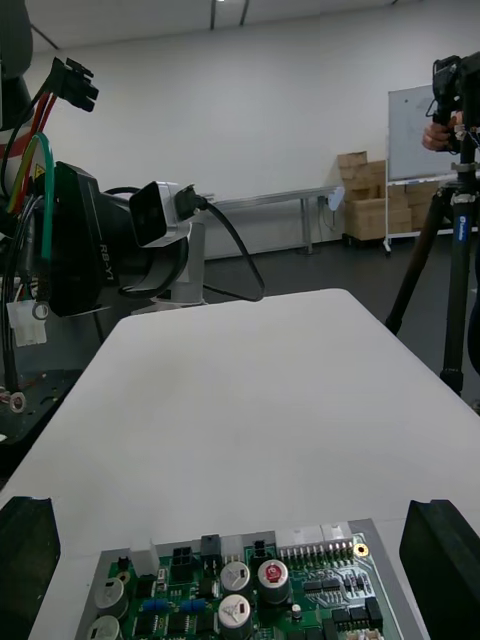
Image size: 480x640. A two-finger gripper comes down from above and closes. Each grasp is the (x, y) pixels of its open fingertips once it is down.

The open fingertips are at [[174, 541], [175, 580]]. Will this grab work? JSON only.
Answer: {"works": false, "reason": "slips"}

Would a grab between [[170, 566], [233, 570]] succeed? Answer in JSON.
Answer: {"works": false, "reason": "misses"}

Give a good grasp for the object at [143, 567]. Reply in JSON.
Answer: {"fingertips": [[117, 564], [177, 563]]}

